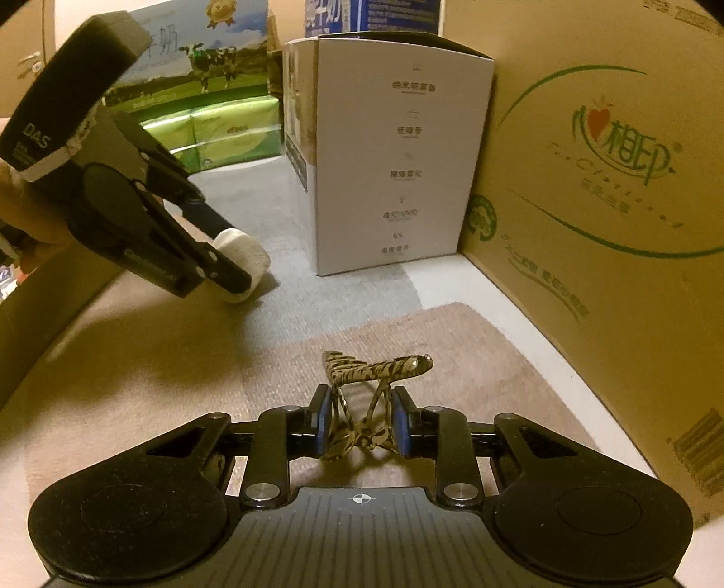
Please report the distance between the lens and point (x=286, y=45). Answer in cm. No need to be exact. 21 cm
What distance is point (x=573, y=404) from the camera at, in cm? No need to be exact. 19 cm
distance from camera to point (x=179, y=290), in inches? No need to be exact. 6 in
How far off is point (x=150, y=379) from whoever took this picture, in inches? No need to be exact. 7 in
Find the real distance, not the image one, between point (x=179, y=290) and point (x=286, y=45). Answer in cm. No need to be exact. 22 cm
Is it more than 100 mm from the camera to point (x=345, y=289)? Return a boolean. true
